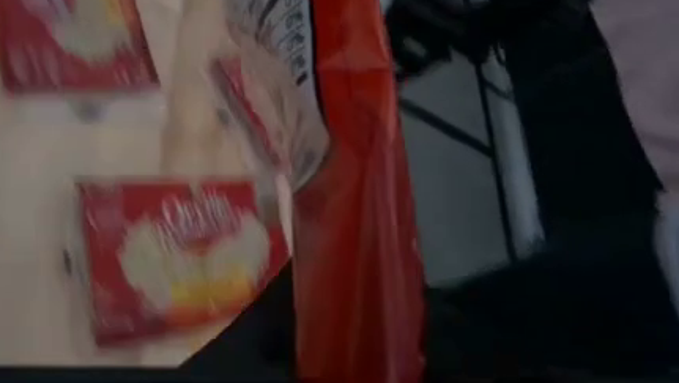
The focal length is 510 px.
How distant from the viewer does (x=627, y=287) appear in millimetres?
723

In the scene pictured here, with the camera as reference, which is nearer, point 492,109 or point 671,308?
point 671,308

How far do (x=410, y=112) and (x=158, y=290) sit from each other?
6.702 ft

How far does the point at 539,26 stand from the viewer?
72.7 cm

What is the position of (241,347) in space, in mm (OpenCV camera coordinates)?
(-12, 20, 64)

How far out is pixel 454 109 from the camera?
2593 millimetres

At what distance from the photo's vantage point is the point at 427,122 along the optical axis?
235.5 centimetres

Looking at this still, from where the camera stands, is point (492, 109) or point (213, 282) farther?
point (492, 109)

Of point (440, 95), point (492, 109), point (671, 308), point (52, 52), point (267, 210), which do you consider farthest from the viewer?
point (492, 109)

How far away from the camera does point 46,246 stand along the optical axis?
0.951 feet

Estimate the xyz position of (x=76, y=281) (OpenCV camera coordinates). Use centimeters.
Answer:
(-16.0, 5.5, 29.7)

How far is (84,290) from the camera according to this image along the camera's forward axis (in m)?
0.296

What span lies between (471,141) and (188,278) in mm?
2397

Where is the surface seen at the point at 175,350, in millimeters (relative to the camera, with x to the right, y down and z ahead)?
(-108, 105, 328)

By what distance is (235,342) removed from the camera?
0.212ft

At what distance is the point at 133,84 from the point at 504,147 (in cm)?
268.0

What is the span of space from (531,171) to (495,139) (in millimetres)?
285

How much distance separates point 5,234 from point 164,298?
0.101 m

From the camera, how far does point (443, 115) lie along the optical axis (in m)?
2.491

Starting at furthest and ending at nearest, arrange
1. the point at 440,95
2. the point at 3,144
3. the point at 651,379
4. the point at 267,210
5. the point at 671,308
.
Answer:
the point at 440,95 > the point at 671,308 > the point at 267,210 > the point at 3,144 > the point at 651,379

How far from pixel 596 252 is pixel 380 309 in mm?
820

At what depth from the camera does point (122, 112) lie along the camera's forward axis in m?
0.353

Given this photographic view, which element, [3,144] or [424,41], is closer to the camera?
[3,144]
